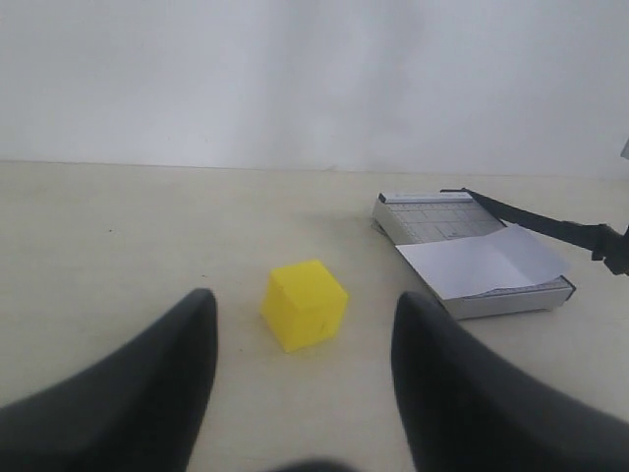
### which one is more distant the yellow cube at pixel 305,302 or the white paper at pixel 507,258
The white paper.

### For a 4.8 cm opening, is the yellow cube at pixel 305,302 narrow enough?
No.

